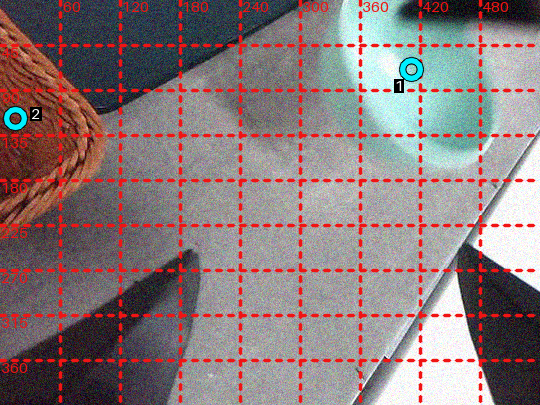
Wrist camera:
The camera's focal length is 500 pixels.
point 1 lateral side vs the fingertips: Right
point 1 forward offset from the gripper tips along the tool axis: 10.0in
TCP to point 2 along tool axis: 7.0in
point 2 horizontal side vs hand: Left
